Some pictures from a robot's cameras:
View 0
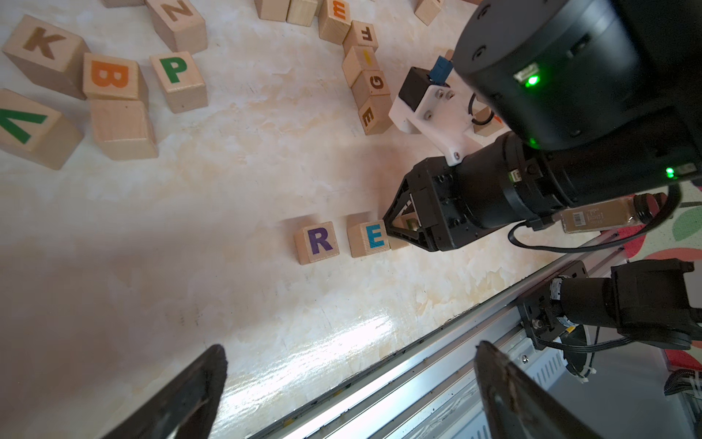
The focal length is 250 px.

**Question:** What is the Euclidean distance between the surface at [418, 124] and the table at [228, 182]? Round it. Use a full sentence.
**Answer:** Measured point to point, the surface at [418, 124] and the table at [228, 182] are 0.17 metres apart.

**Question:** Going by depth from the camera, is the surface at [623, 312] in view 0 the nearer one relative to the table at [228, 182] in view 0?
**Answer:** nope

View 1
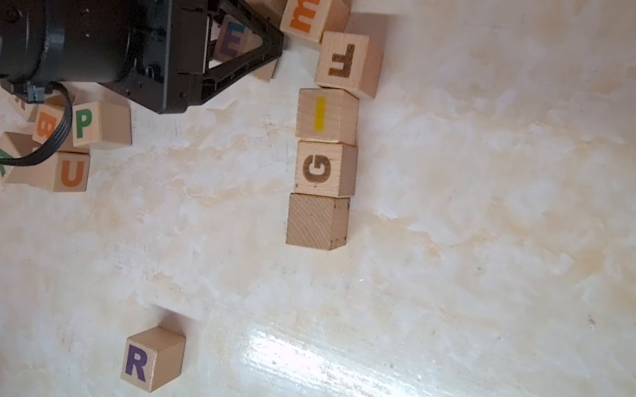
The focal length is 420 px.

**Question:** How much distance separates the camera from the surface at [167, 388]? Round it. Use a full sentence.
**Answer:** The camera sees the surface at [167, 388] at a depth of 0.33 metres.

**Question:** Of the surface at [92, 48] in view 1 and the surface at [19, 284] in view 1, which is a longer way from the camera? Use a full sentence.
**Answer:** Of the surface at [92, 48] in view 1 and the surface at [19, 284] in view 1, the camera is farther from the surface at [19, 284] in view 1.

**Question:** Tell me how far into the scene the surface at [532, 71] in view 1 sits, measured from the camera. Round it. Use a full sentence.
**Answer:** The range from the camera to the surface at [532, 71] in view 1 is 0.23 metres.

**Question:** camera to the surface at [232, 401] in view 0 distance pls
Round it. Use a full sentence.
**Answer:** The distance between the lens and the surface at [232, 401] in view 0 is 0.19 metres.

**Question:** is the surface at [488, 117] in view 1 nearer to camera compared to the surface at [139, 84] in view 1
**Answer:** nope

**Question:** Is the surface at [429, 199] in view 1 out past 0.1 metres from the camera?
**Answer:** yep

